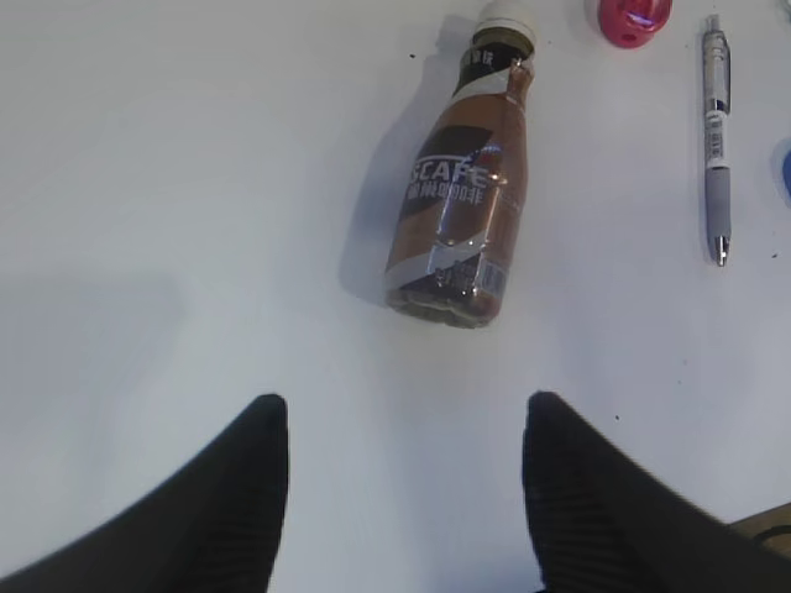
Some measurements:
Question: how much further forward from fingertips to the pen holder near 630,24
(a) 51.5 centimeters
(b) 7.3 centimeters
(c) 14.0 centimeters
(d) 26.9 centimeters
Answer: d

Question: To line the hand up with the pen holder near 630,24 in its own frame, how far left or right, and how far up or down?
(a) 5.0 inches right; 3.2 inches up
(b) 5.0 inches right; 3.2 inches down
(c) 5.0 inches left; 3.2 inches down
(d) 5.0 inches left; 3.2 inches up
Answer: a

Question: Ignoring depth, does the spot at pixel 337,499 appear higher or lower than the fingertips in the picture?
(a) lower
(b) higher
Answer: a

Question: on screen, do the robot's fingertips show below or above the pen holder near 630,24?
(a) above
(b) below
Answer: b

